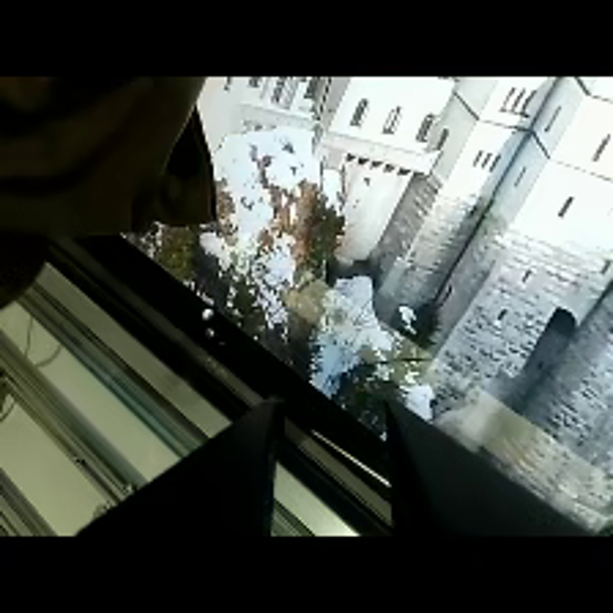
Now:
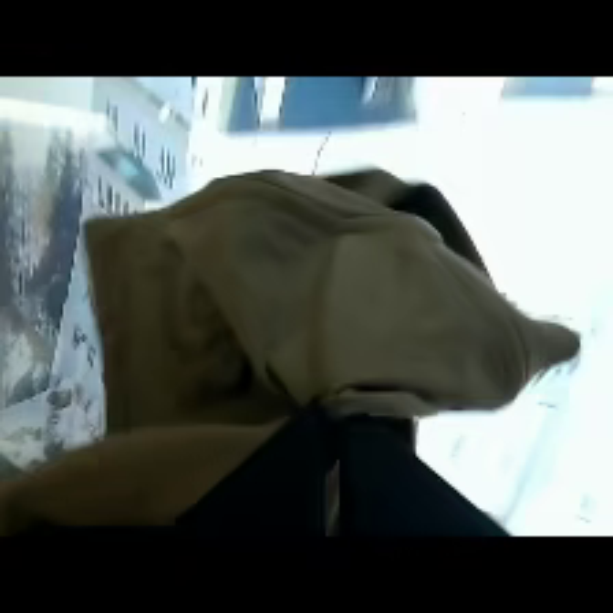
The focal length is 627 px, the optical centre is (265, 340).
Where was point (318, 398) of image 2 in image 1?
moved
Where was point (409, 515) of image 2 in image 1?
on the gripper
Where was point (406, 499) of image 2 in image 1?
on the gripper
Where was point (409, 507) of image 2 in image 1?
on the gripper
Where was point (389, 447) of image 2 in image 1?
on the gripper
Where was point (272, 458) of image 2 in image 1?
on the gripper
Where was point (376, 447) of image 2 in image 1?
on the gripper
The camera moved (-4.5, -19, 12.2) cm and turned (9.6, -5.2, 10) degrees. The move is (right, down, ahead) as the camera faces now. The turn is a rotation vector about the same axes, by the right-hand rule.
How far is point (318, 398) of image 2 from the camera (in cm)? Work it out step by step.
In image 1: it moved, so can't triangulate
Depth by eye: about 14.9 cm
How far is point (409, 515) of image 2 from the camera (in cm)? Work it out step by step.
In image 1: it moves with the camera, so can't triangulate
Depth by eye: about 10.2 cm
